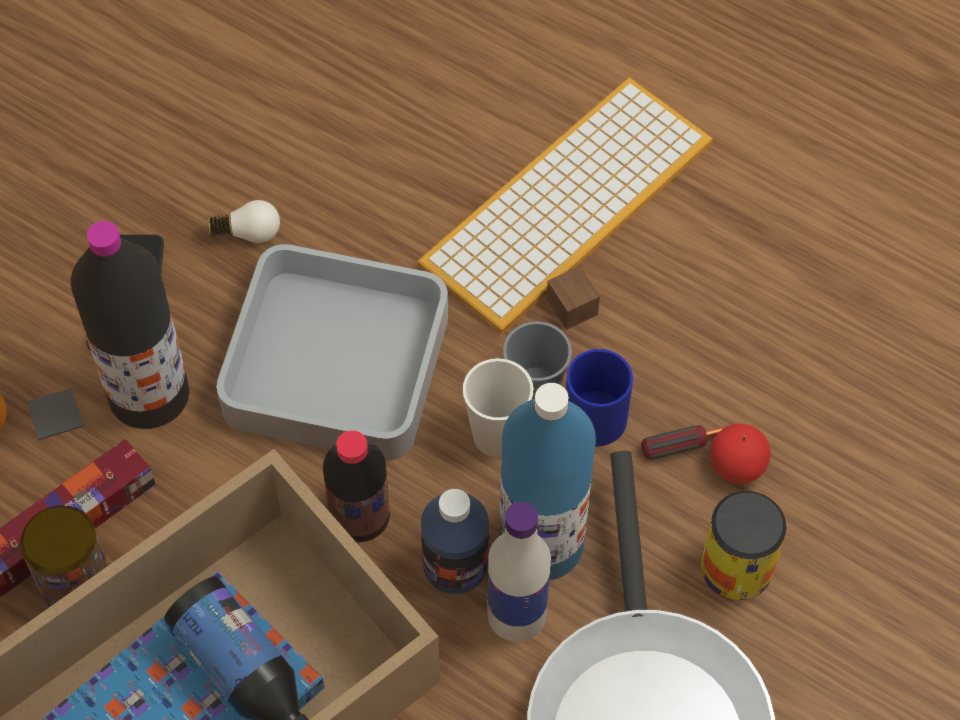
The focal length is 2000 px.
Quick one: depth of the bottle at pixel (x=130, y=329)?
Maybe 1.97 metres.

is the bin at pixel (x=333, y=350) further away than 0.9 metres from cam
Return a boolean.
True

Tell me the distance between the camera and the surface at (x=375, y=310).
Somewhere near 2.22 metres.

How far is the surface at (x=625, y=381) from me, looking through this camera?
Approximately 2.11 metres.

How far is it from the block at pixel (x=573, y=297) over to the bottle at pixel (x=130, y=329)?
My estimate is 0.50 metres.

How much more distant than the surface at (x=355, y=710) is the surface at (x=249, y=222)?
0.34 metres, approximately.

Find the real distance, not the image one, between the bin at pixel (x=333, y=350) and the surface at (x=625, y=381).
Straight line: 0.33 metres.

